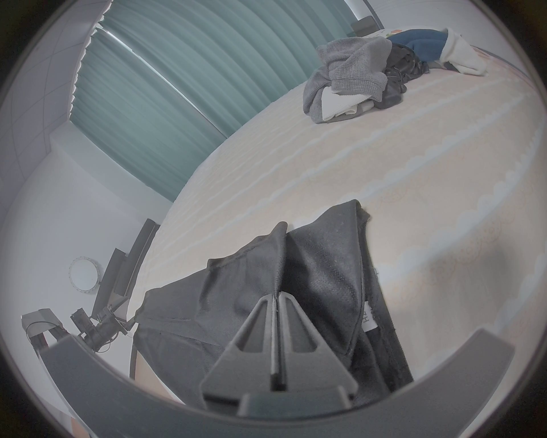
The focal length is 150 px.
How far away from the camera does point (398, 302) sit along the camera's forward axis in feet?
0.237

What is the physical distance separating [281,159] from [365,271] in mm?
246

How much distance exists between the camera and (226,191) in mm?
375

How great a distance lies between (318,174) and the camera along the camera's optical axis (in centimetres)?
18.8

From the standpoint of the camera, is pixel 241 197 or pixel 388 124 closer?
pixel 388 124

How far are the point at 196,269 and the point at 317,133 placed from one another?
34.8cm

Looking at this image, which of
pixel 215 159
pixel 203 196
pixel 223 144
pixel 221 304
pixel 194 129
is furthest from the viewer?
pixel 194 129

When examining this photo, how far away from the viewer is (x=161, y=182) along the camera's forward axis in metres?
1.929

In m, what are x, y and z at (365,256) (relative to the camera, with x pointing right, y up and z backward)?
(0.070, -0.028, -0.100)

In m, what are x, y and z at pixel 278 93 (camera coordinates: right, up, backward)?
(0.047, 1.155, -1.107)

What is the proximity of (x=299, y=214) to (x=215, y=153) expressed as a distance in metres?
1.147

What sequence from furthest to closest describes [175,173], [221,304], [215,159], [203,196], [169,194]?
1. [169,194]
2. [175,173]
3. [215,159]
4. [203,196]
5. [221,304]

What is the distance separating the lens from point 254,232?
0.675 feet

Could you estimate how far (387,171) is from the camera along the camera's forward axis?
125 mm

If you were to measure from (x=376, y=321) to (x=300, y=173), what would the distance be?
7.80 inches

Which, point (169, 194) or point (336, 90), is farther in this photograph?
point (169, 194)

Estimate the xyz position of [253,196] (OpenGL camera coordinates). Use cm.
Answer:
(-3.4, 4.0, -26.2)

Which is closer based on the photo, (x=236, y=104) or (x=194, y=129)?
(x=236, y=104)

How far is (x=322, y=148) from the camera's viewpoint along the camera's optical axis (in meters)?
0.213

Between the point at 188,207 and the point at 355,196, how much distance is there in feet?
2.073

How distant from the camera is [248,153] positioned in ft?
1.460

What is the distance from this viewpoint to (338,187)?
15.6 cm

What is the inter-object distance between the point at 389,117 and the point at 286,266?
25.3 cm
